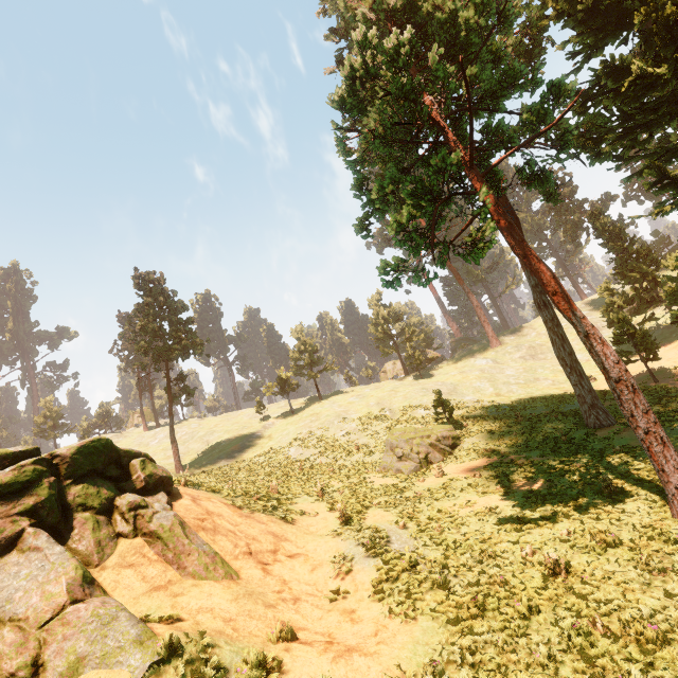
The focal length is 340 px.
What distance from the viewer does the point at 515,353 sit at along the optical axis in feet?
165

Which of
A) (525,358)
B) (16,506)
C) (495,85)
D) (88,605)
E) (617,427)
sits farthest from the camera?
(525,358)

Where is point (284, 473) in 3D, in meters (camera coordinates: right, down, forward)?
(-4.58, 11.26, 28.48)

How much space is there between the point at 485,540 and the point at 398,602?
14.5ft

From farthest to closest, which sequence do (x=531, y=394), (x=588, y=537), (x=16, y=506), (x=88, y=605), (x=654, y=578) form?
(x=531, y=394)
(x=588, y=537)
(x=16, y=506)
(x=654, y=578)
(x=88, y=605)

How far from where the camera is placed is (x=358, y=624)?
9078 millimetres

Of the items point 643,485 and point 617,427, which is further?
point 617,427

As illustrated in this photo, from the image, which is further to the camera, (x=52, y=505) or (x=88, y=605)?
(x=52, y=505)

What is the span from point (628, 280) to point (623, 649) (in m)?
42.5

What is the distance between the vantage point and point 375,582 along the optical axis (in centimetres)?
1069

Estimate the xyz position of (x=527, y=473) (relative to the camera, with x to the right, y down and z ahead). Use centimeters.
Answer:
(930, 663, 1677)

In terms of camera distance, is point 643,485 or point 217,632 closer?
point 217,632

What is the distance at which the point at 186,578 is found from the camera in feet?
32.5

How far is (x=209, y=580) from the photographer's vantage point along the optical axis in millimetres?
9969

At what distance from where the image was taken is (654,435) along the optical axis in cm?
1094

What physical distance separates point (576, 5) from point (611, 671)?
87.9 ft

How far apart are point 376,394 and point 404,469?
2376cm

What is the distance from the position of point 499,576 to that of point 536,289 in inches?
744

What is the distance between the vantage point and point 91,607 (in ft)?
24.3

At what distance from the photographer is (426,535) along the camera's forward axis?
43.5 ft

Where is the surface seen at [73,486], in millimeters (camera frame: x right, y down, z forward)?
(-8372, 4662, 10695)

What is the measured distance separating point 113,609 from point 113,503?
448 cm

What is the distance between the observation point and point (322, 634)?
874 centimetres
